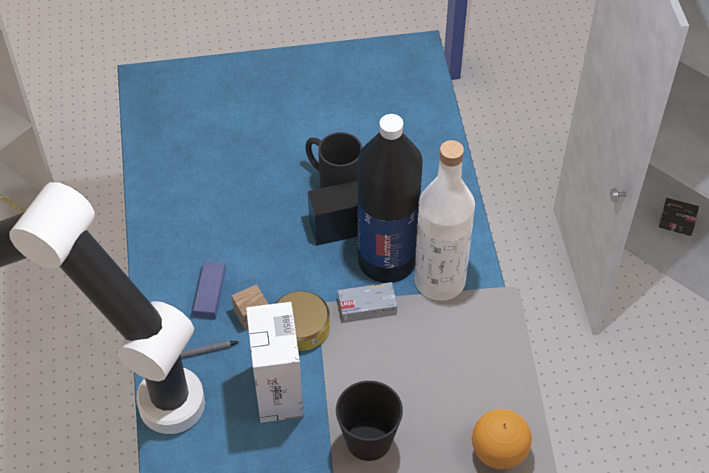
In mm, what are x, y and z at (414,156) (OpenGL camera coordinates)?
(80, 107, -1701)

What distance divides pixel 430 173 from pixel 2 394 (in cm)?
124.2

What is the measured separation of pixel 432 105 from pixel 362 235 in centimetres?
36.1

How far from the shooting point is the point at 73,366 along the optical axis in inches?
110.24

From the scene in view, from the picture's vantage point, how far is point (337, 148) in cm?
194.9

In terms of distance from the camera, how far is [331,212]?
6.126 feet

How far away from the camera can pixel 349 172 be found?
6.234 ft

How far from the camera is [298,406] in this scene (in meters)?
1.73

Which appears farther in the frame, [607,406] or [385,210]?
[607,406]

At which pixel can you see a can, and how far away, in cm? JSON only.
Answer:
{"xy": [308, 318], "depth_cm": 180.7}

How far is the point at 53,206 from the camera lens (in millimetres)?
1478

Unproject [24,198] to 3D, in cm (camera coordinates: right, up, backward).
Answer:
(-79.5, 9.1, -306.1)

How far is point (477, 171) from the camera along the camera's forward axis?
3116 millimetres

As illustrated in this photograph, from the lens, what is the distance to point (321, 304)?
1.82m

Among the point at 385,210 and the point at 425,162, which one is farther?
the point at 425,162

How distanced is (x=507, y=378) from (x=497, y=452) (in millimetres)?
157

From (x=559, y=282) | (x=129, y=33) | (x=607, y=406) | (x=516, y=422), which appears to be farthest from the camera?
(x=129, y=33)

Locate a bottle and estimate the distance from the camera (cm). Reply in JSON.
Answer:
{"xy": [444, 229], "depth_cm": 172.2}

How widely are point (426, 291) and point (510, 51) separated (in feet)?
5.34
